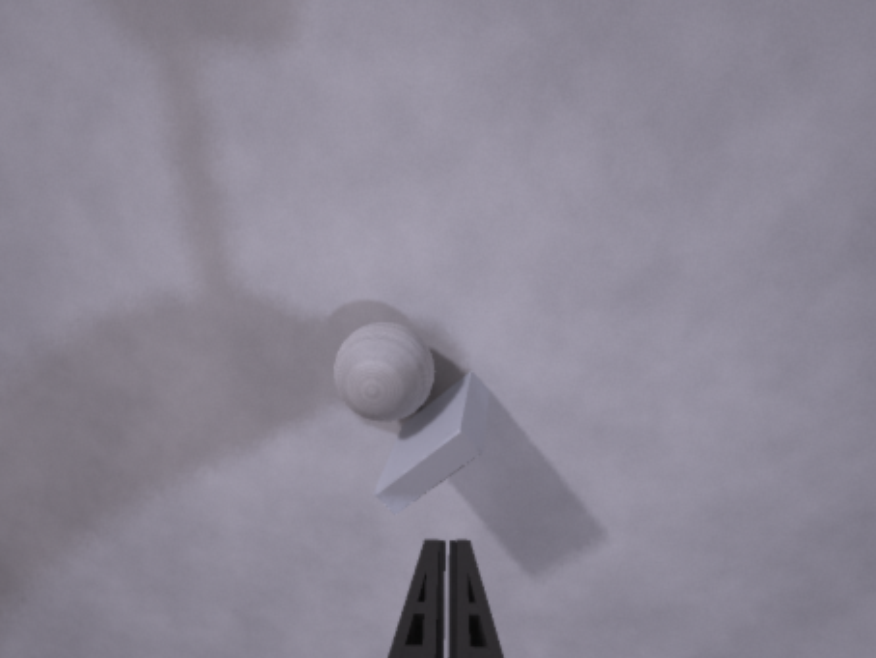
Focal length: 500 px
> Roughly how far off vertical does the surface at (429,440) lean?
1°
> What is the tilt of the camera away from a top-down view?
18°
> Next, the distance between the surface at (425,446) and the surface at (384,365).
3 centimetres
